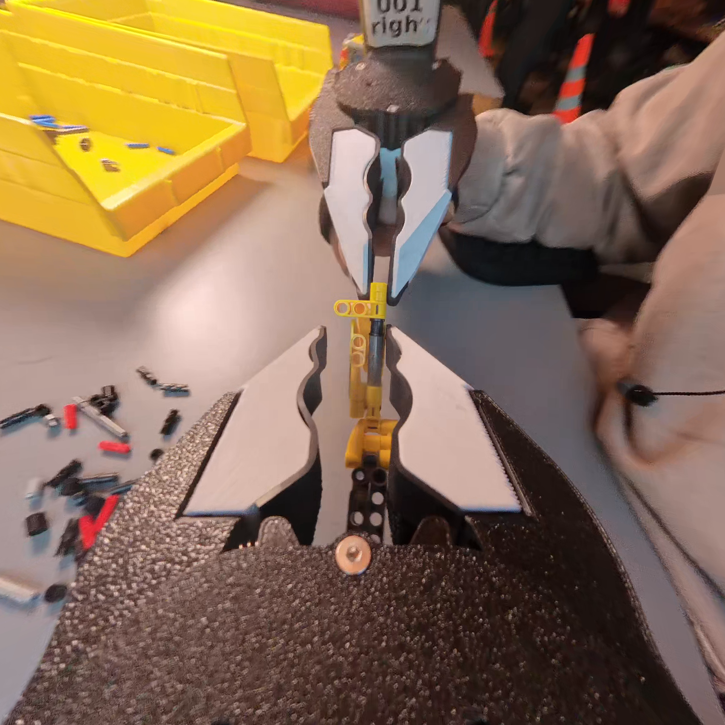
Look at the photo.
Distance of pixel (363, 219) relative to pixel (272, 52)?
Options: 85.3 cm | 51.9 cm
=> 51.9 cm
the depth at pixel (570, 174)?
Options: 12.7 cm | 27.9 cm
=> 27.9 cm
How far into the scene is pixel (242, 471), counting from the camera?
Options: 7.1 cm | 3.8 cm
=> 7.1 cm
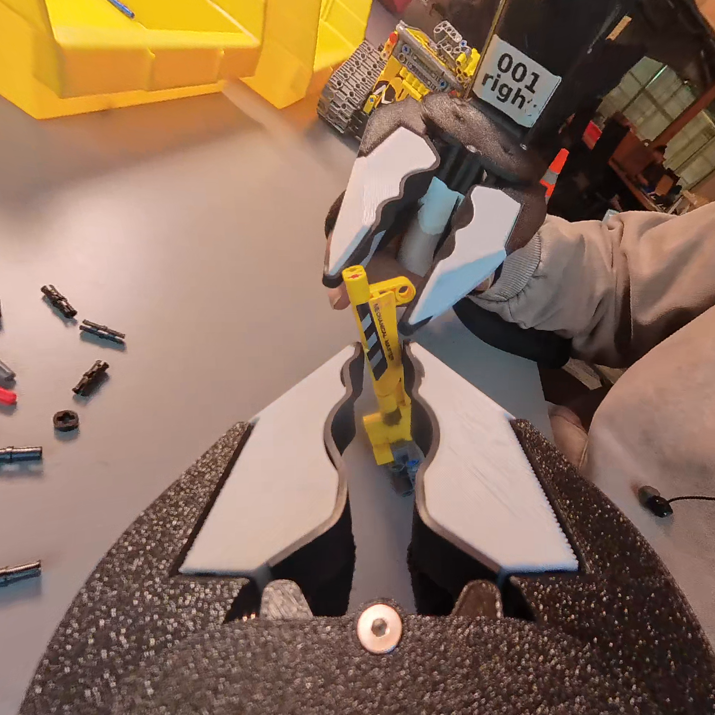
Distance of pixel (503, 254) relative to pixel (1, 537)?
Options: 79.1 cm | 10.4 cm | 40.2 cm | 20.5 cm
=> 20.5 cm
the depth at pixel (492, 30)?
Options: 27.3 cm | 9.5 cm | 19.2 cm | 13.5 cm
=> 19.2 cm
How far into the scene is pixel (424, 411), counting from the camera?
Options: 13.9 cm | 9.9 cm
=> 9.9 cm
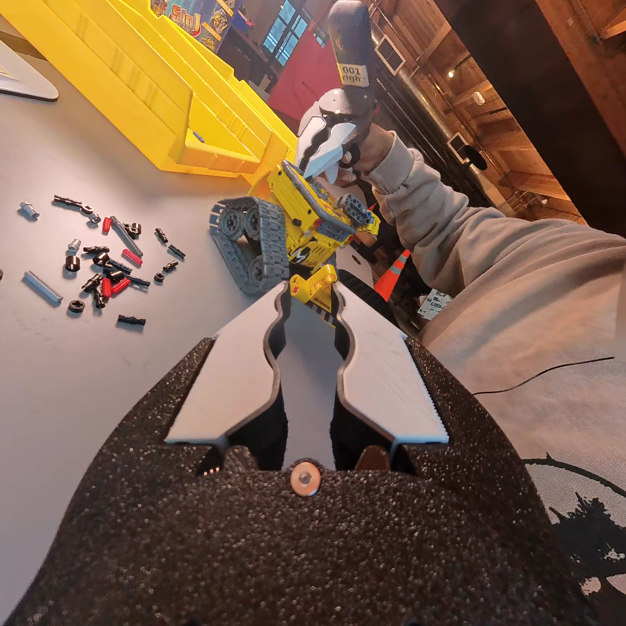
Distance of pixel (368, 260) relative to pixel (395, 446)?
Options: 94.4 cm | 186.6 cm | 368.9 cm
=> 94.4 cm
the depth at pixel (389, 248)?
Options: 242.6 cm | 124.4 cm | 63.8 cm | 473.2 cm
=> 473.2 cm
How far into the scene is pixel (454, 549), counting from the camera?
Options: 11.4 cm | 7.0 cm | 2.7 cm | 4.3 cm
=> 4.3 cm
